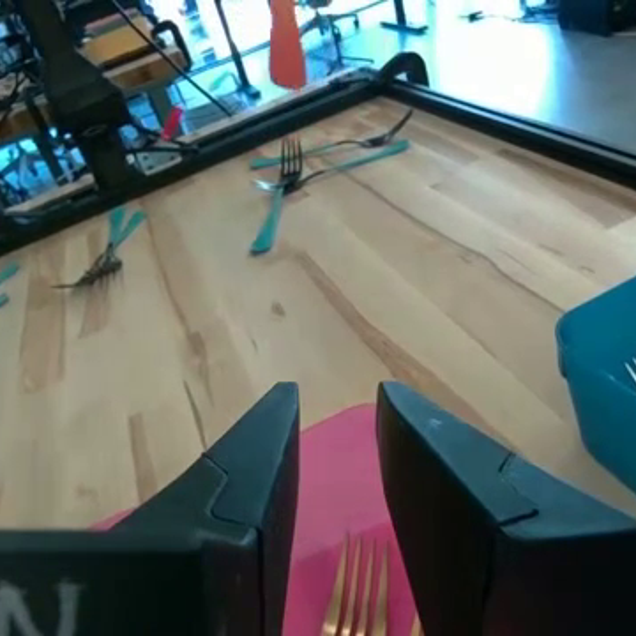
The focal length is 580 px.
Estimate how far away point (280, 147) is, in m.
0.727
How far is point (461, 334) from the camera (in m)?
0.361
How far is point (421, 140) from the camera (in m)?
0.616
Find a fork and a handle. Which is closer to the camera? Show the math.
Fork: at (355, 610), depth ≈ 24.2 cm
Handle: at (265, 239), depth ≈ 53.6 cm
Depths: 24.2 < 53.6
Closer: fork
